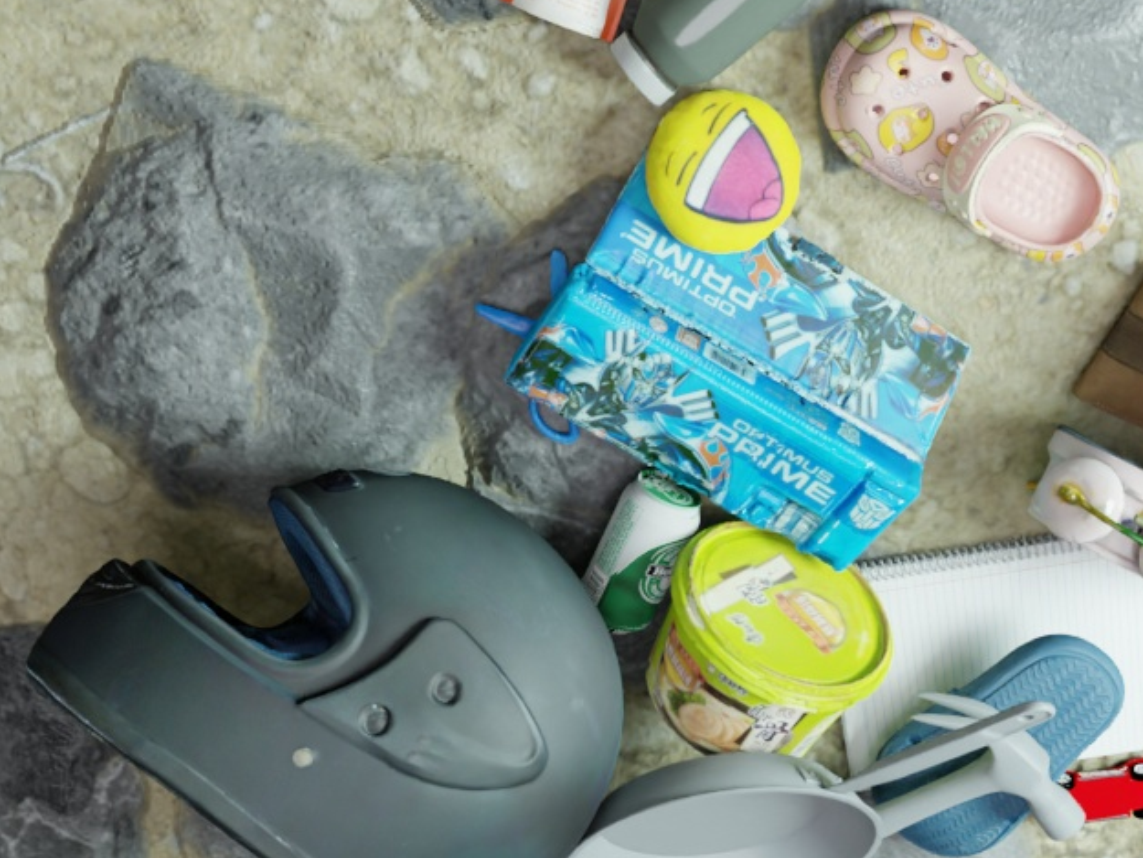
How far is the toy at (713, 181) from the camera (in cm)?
96.3
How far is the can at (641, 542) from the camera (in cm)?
106.0
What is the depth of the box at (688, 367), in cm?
99.2
